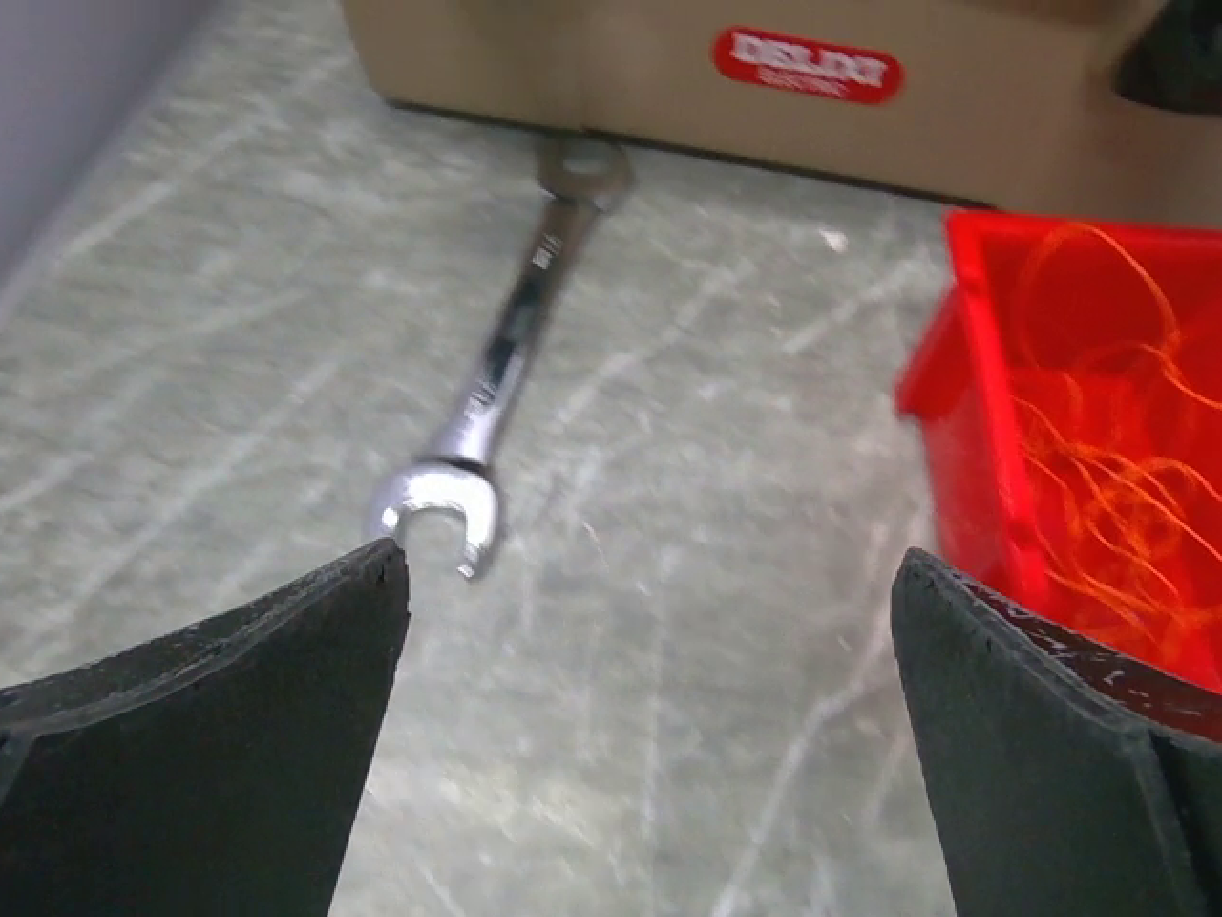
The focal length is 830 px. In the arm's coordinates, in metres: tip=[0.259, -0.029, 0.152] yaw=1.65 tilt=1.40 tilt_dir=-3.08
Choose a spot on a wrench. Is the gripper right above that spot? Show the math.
Wrench: at (445, 478)
Spot straight below the gripper: (614, 726)
Gap right in the image ~ -0.067 m
Gap up in the image ~ 0.086 m
Image right, in the arm's axes = (cos(yaw), sin(yaw)) = (cos(1.65), sin(1.65)) = (-0.079, 0.997)
Image up, in the arm's axes = (-sin(yaw), cos(yaw)) = (-0.997, -0.079)
Move = gap right * image right + gap up * image up = -0.067 * (-0.079, 0.997) + 0.086 * (-0.997, -0.079) = (-0.080, -0.074) m
Target = tip + move = (0.259, -0.029) + (-0.080, -0.074) = (0.179, -0.103) m
Distance to move = sqrt((-0.080)**2 + (-0.074)**2) = 0.109 m
Lined up (within 0.02 m)? 0.109 >= 0.02, so no
